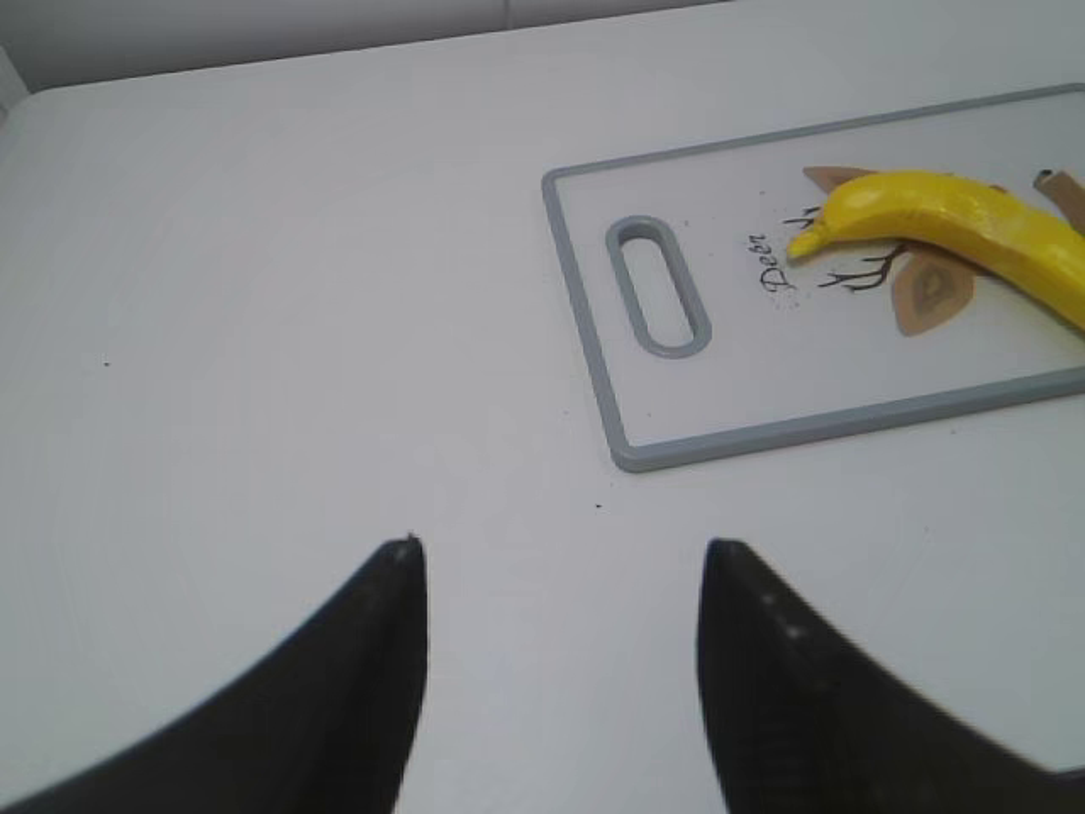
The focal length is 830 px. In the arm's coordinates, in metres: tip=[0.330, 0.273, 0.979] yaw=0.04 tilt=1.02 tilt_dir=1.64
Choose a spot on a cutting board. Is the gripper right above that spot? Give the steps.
Cutting board: at (594, 306)
Spot straight below the gripper: below the image
Gap right in the image ≈ 0.012 m
Gap up in the image ≈ 0.264 m
Image right, in the arm's axes = (cos(yaw), sin(yaw)) = (cos(0.04), sin(0.04)) = (0.999, 0.040)
Image up, in the arm's axes = (-sin(yaw), cos(yaw)) = (-0.040, 0.999)
Move = gap right × image right + gap up × image up = 0.012 × (0.999, 0.040) + 0.264 × (-0.040, 0.999) = (0.001, 0.264) m
Target = tip + move = (0.330, 0.273) + (0.001, 0.264) = (0.331, 0.537) m
Distance to move = √(0.001² + 0.264²) = 0.264 m
Lined up (within 0.02 m)? 0.264 ≥ 0.02, so no
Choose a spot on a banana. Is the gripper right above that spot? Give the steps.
Banana: at (950, 229)
Spot straight below the gripper: below the image
Gap right in the image ≈ 0.197 m
Gap up in the image ≈ 0.285 m
Image right, in the arm's axes = (cos(yaw), sin(yaw)) = (cos(0.04), sin(0.04)) = (0.999, 0.040)
Image up, in the arm's axes = (-sin(yaw), cos(yaw)) = (-0.040, 0.999)
Move = gap right × image right + gap up × image up = 0.197 × (0.999, 0.040) + 0.285 × (-0.040, 0.999) = (0.185, 0.293) m
Target = tip + move = (0.330, 0.273) + (0.185, 0.293) = (0.515, 0.566) m
Distance to move = √(0.185² + 0.293²) = 0.347 m
Lined up (within 0.02 m)? 0.347 ≥ 0.02, so no
